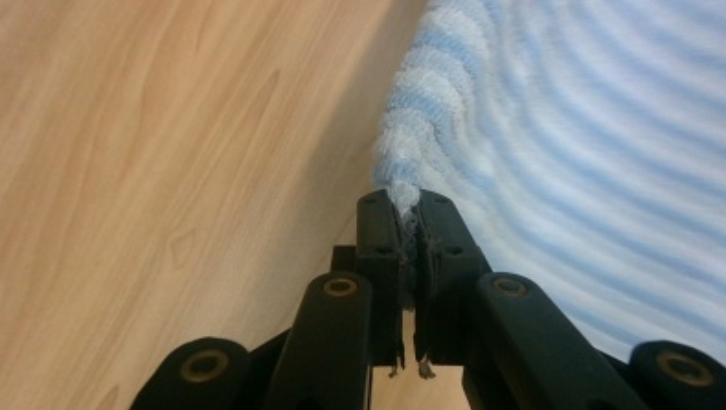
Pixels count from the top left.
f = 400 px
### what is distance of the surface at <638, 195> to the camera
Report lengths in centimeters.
17.9 cm

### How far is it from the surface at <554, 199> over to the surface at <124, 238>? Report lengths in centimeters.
21.3 cm

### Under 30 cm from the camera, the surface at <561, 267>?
yep

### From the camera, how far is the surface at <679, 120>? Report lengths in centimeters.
18.0 cm

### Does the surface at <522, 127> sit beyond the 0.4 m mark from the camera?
nope

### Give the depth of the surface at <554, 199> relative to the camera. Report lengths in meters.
0.183 m

